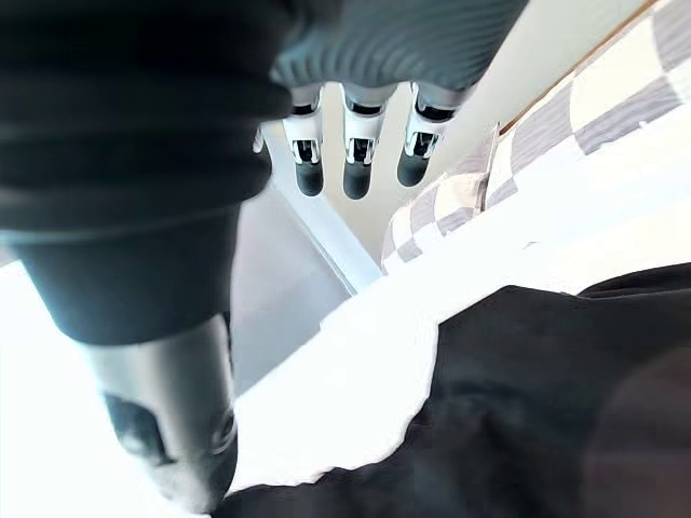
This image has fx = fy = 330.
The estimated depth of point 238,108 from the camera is 5 cm.
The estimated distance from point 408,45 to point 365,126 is 9 cm.
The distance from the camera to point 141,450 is 7 cm.
